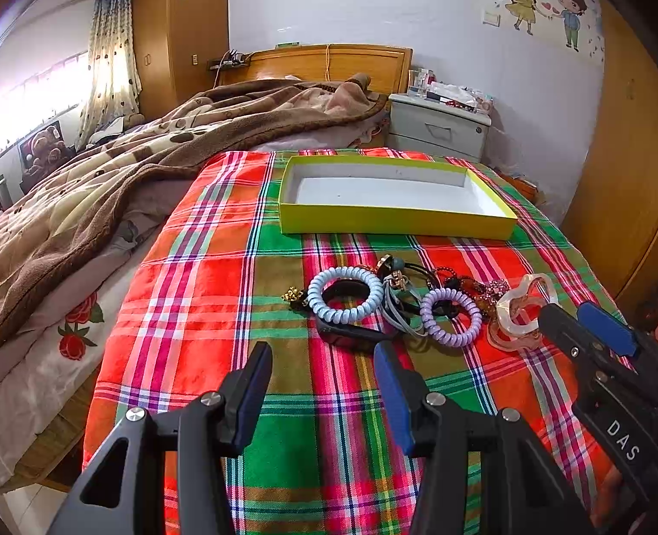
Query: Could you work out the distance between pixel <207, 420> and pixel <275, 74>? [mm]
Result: 1906
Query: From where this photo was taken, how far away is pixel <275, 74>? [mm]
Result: 1395
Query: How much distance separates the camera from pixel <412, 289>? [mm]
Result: 205
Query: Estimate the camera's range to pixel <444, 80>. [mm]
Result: 1044
